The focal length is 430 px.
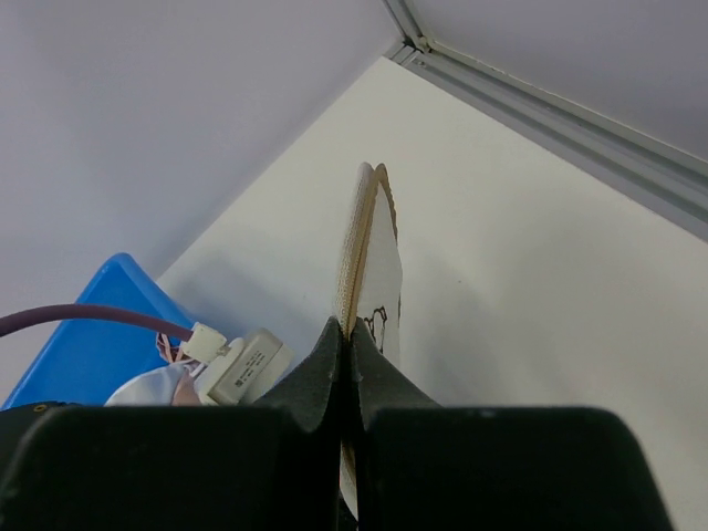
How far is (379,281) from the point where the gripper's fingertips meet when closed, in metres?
0.028

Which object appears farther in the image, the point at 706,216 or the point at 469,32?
the point at 469,32

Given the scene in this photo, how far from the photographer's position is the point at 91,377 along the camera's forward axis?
0.580 meters

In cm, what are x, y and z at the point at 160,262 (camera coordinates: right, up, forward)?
(-32.8, 0.7, 74.0)

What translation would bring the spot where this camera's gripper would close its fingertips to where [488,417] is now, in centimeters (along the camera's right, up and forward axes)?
(1.3, 0.9, -11.5)

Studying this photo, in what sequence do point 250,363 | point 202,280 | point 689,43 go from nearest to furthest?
point 250,363 < point 689,43 < point 202,280

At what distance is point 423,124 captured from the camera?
528mm

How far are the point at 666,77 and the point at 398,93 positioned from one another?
1.068ft

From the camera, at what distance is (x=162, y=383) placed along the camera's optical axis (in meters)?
0.484

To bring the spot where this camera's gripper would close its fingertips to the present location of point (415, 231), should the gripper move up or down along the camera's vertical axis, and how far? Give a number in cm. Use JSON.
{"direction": "up", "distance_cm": 5.7}

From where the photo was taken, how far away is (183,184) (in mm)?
675

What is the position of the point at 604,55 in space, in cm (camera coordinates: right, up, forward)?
(21.7, 18.1, 36.7)

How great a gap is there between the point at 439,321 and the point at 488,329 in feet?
0.149

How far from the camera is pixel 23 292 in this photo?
67.6 centimetres

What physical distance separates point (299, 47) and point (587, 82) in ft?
1.303

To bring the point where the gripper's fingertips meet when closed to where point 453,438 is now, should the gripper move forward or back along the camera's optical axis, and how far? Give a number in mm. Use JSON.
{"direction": "back", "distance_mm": 116}

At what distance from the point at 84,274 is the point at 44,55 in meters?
0.331

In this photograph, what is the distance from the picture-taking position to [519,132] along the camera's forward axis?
1.463ft

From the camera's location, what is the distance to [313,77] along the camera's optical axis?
0.660 metres

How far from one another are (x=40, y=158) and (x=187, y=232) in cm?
22.6

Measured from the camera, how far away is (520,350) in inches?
13.18

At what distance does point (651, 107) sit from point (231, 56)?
507mm

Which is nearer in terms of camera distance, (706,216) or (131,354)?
(706,216)

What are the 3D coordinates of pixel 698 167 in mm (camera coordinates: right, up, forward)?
(280, 80, 345)

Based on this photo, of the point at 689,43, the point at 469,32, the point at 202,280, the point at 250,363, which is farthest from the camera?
the point at 202,280

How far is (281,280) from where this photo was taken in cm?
54.1

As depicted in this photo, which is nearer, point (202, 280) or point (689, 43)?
point (689, 43)
